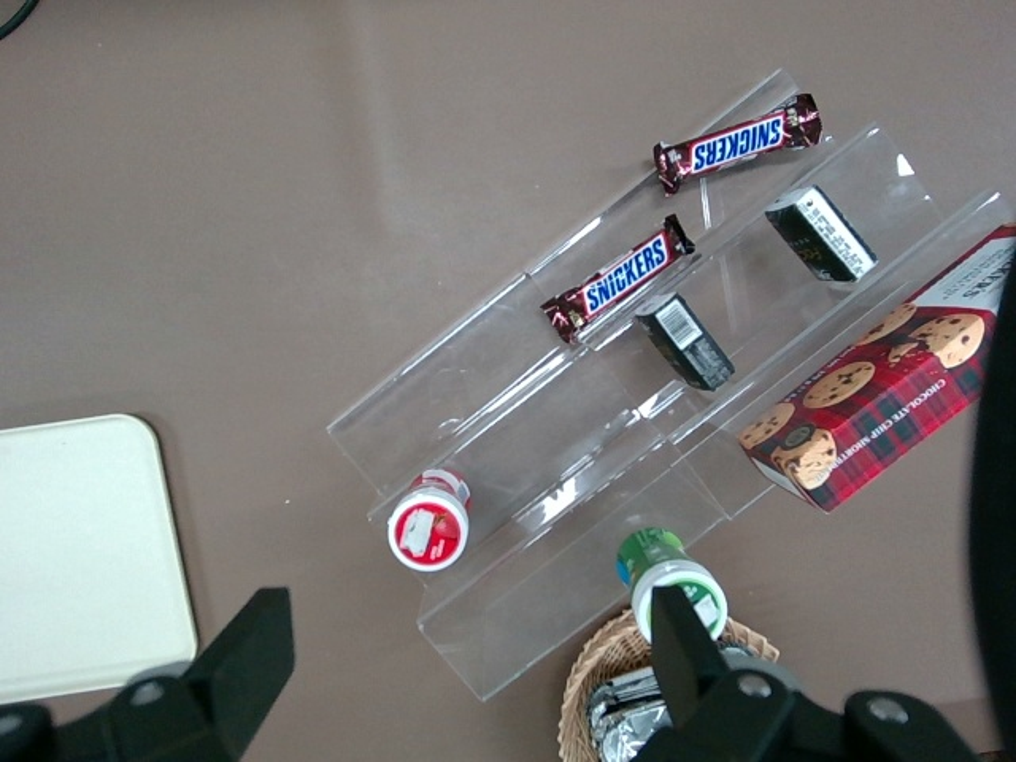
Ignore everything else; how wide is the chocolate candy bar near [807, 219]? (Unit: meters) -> 0.043 m
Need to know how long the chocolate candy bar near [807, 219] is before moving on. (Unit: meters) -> 0.074 m
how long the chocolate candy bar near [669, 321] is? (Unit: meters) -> 0.078 m
